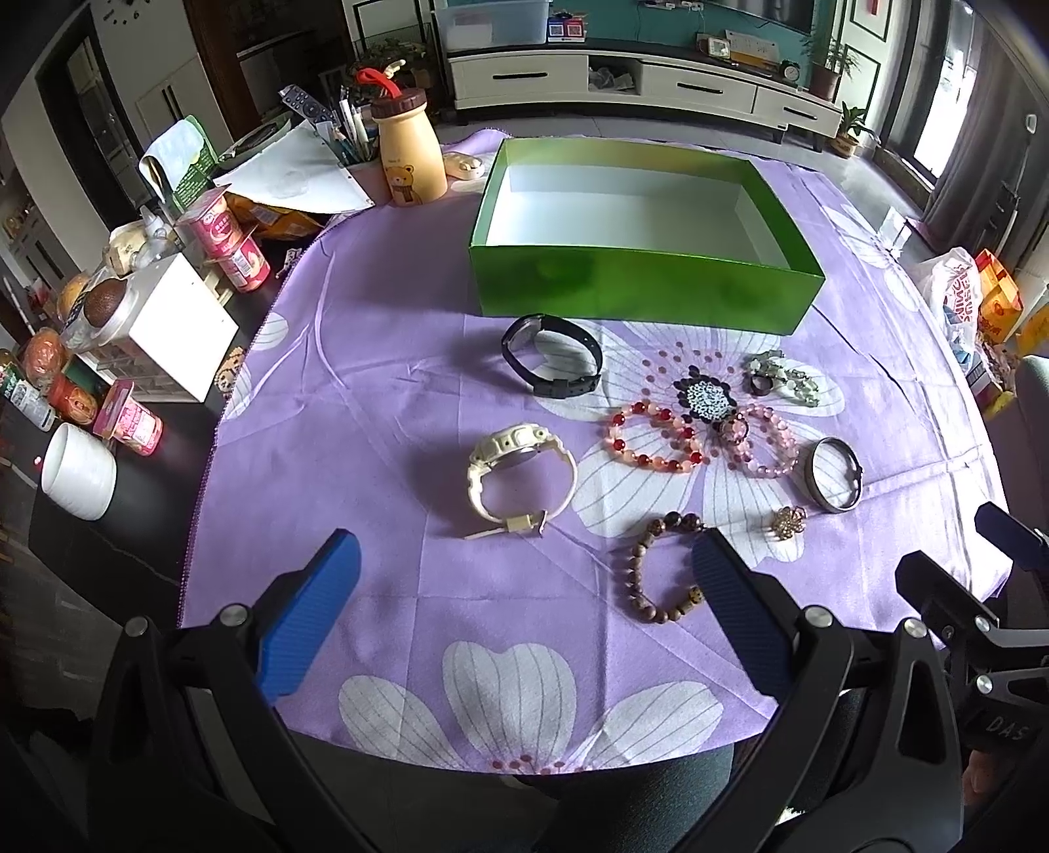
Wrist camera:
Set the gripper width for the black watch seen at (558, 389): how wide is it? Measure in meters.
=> Something like 0.069 m.
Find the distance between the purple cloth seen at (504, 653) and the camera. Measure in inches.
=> The camera is 7.9 in from the purple cloth seen at (504, 653).
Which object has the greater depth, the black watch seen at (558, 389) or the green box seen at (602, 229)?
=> The farther one is the green box.
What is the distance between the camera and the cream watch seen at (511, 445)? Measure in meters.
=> 0.223 m or so.
